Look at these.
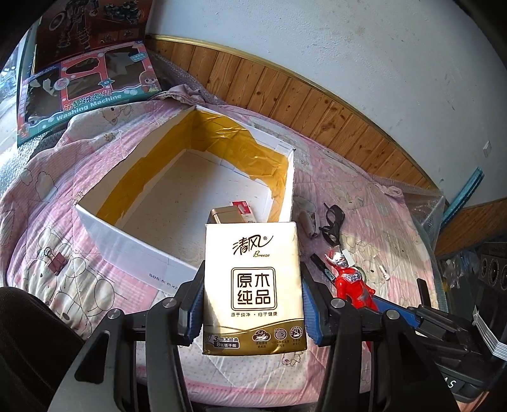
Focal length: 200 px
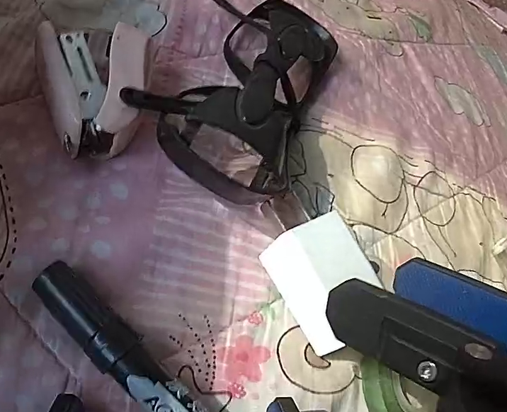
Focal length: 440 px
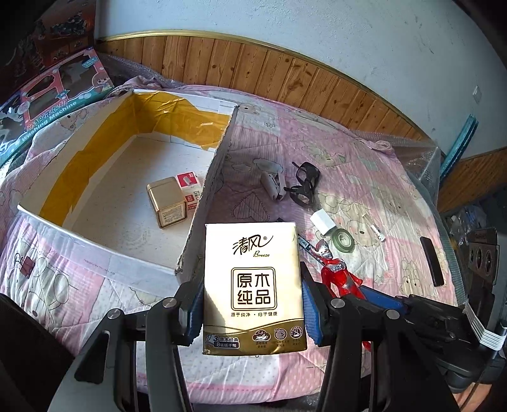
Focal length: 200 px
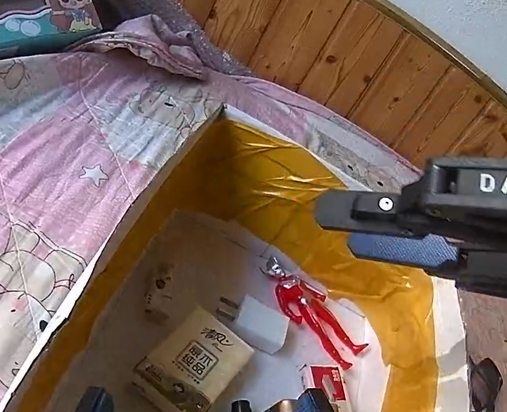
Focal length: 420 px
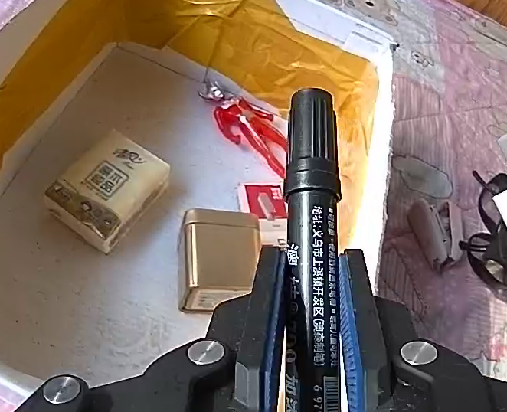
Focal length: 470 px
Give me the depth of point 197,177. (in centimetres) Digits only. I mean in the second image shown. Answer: 14.3
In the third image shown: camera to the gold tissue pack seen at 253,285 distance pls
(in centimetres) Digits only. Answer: 9.3
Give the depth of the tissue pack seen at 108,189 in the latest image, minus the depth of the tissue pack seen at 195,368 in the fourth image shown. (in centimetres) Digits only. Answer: 4.6
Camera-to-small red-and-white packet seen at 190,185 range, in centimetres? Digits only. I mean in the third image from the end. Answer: 30.6
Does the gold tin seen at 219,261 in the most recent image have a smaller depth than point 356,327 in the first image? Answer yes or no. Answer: No.
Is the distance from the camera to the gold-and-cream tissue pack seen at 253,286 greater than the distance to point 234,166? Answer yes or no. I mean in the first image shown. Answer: No.
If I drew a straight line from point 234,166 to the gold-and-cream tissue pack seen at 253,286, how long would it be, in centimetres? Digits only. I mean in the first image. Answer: 37.3
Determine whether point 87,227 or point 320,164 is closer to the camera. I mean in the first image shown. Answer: point 87,227
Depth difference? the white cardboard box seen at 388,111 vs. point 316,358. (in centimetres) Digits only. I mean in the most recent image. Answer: 16.8
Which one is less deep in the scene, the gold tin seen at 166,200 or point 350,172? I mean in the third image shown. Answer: gold tin seen at 166,200
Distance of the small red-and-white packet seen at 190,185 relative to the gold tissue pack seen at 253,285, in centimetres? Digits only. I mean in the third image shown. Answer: 25.2
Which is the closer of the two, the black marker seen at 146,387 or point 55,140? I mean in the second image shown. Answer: black marker seen at 146,387
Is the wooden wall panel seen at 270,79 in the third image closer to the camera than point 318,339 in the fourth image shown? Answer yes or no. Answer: No.
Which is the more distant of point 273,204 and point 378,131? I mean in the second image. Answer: point 378,131
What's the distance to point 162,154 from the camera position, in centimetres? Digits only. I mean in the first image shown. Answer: 31.3
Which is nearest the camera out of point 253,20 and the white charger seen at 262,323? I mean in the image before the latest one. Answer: white charger seen at 262,323
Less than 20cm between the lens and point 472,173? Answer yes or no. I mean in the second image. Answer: No.
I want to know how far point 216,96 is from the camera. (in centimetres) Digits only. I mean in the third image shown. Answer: 57.7
